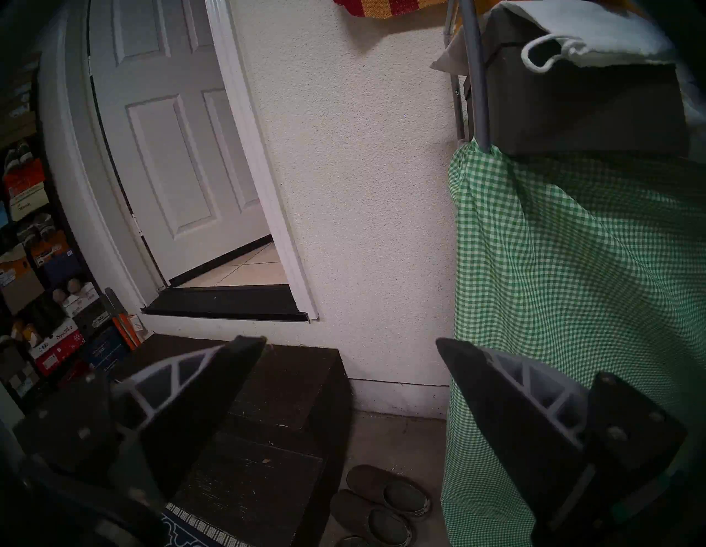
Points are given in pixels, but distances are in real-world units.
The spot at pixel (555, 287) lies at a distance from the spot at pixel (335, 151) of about 46.9cm.
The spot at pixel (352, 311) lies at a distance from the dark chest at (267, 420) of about 35.7cm.
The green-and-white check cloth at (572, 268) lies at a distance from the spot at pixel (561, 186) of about 8.9cm.
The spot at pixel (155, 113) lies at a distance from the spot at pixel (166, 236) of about 53.7cm.
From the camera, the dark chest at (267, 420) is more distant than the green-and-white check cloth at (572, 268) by 40.7cm.
